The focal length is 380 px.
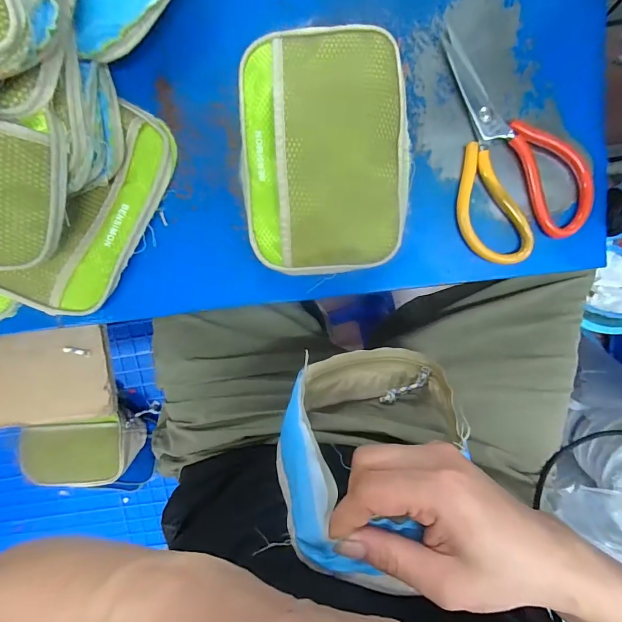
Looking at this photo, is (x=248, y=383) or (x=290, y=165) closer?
(x=290, y=165)

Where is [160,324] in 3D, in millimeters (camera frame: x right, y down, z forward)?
(-171, 15, 430)

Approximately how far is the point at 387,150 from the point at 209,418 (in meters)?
0.31

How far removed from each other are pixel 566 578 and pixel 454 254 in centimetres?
24.0

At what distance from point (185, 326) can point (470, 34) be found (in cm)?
38.1

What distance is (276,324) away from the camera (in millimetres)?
437

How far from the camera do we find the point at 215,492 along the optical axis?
36.9 centimetres

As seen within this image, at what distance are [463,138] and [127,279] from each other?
0.32 meters

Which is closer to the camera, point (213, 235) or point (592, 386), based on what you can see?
point (213, 235)

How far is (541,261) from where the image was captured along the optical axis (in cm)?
33.3

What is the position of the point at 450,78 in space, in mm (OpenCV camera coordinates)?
(118, -196, 320)

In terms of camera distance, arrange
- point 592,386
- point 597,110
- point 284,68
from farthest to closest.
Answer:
1. point 592,386
2. point 597,110
3. point 284,68

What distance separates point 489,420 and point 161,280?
1.180 feet

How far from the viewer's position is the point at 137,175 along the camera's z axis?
327 mm

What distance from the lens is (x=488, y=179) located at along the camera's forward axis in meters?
0.33

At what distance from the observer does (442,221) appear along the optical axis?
0.34 meters

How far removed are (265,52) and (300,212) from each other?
5.20 inches

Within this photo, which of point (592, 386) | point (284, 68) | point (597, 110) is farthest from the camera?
point (592, 386)

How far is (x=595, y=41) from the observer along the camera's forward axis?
1.087 feet

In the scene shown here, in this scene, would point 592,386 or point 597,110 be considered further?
point 592,386

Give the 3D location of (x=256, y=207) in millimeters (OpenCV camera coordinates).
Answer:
(-47, -88, 323)

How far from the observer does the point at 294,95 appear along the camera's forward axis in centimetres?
30.5

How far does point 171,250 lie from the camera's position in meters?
0.35
